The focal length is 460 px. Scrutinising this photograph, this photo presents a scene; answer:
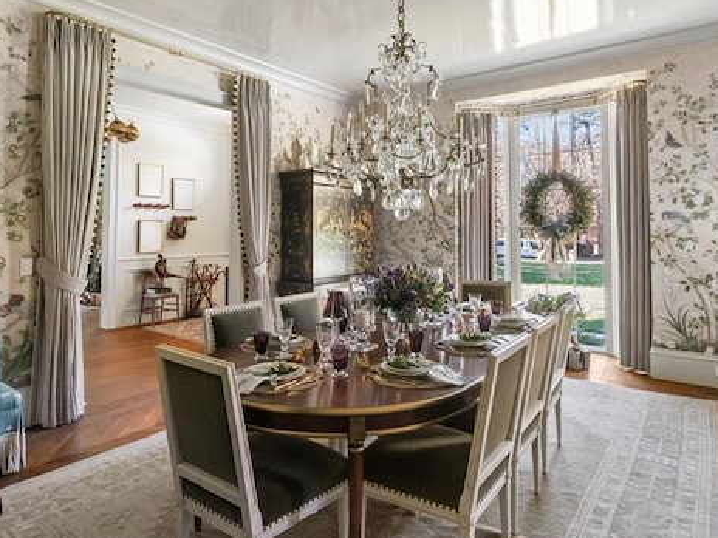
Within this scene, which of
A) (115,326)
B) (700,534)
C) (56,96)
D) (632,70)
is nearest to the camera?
(700,534)

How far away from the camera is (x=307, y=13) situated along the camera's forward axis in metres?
3.52

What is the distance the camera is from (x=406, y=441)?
2042mm

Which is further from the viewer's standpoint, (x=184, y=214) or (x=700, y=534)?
(x=184, y=214)

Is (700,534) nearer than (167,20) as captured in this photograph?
Yes

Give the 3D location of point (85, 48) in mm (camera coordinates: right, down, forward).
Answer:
(-2002, -1620, 3348)

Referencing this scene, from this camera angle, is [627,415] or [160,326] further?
[160,326]

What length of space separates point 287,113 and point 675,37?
377 cm

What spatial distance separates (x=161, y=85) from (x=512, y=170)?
12.4 ft

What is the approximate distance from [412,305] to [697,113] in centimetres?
346

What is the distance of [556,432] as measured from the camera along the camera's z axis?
3.03 meters

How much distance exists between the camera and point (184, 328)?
6.57 meters

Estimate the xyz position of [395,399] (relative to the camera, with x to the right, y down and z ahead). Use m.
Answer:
(0.14, 0.48, 1.75)

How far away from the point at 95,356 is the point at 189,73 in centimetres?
324

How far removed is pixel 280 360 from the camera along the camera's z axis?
2.20 m

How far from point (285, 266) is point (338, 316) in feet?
8.90

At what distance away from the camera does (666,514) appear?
7.51ft

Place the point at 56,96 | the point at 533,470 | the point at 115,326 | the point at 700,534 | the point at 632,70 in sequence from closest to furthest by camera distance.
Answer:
the point at 700,534 < the point at 533,470 < the point at 56,96 < the point at 632,70 < the point at 115,326

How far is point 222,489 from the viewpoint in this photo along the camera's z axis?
163cm

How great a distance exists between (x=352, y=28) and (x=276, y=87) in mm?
1447

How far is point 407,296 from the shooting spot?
2352 millimetres

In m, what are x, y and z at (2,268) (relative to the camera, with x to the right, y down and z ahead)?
(-2.44, -0.01, 3.20)

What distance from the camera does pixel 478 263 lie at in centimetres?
529
